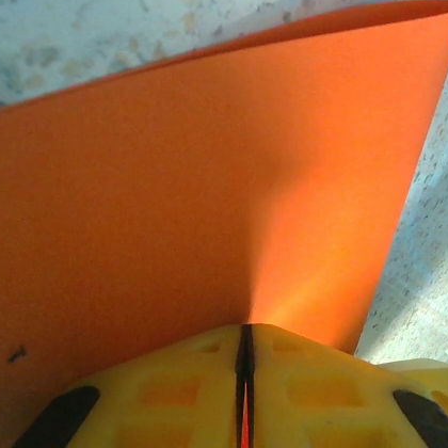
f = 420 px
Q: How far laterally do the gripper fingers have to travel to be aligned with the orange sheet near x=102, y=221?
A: 0.019 metres to the left.
